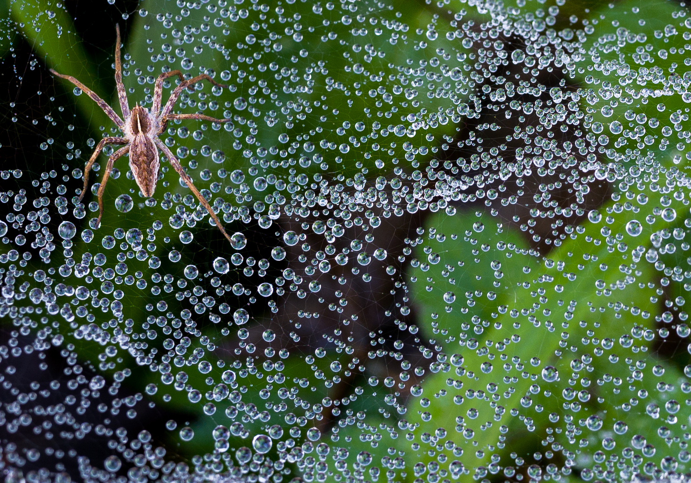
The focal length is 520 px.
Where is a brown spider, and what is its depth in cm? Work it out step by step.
Position in the image: (143, 135)
Edge pixels: (117, 25), (228, 240)
Span in pixels = √((228 - 117)² + (240 - 25)²) = 242 px
Physical span ≈ 2.6 cm
Distance from the camera = focal length · physical span / span in pixels = 520 · 2.6 / 242 = 5.6 cm
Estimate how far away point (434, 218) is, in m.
0.059
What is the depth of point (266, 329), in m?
0.059
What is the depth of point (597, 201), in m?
0.057
